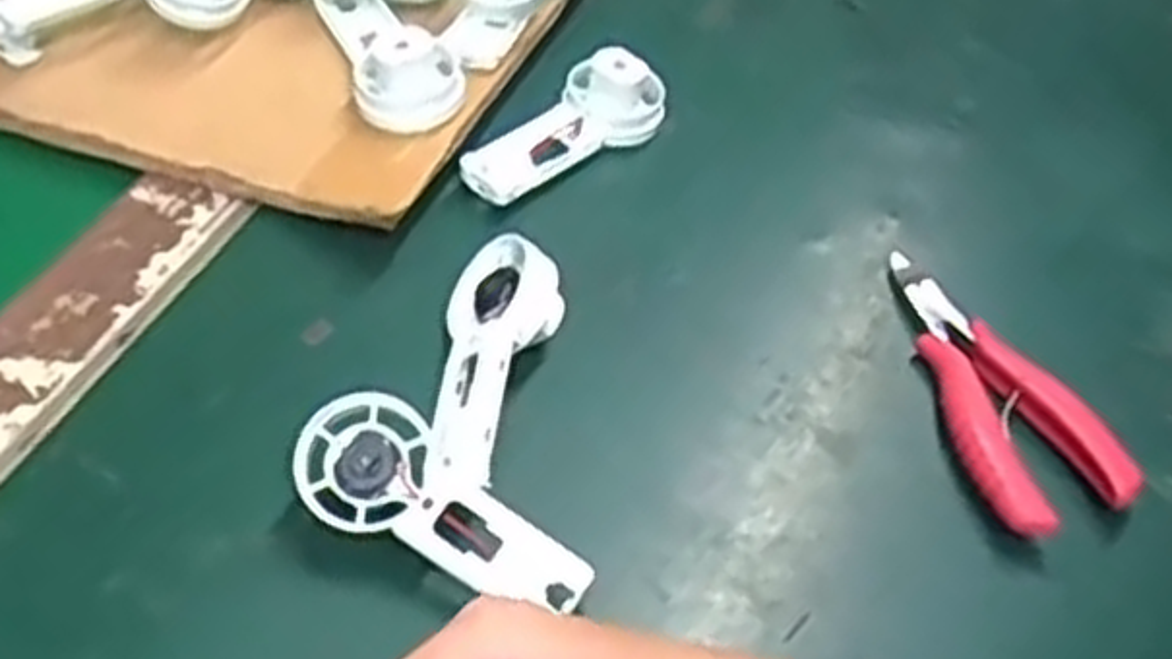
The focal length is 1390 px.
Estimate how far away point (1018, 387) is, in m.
0.47
